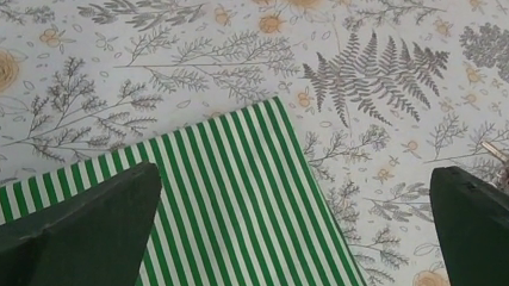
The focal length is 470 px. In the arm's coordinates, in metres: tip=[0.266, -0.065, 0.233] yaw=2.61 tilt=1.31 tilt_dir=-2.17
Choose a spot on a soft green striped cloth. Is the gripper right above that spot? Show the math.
Soft green striped cloth: at (249, 281)
Spot straight below the gripper: (228, 260)
Gap right in the picture: about 0.017 m
Gap up in the picture: about -0.015 m
Picture right, in the arm's axes = (cos(yaw), sin(yaw)) = (cos(2.61), sin(2.61)) = (-0.862, 0.507)
Picture up, in the arm's axes = (-sin(yaw), cos(yaw)) = (-0.507, -0.862)
Move = gap right * picture right + gap up * picture up = 0.017 * (-0.862, 0.507) + (-0.015) * (-0.507, -0.862) = (-0.007, 0.022) m
Target = tip + move = (0.266, -0.065) + (-0.007, 0.022) = (0.259, -0.043) m
Length of the move = sqrt((-0.007)^2 + 0.022^2) = 0.023 m
Lined up (within 0.02 m)? 0.023 >= 0.02, so no
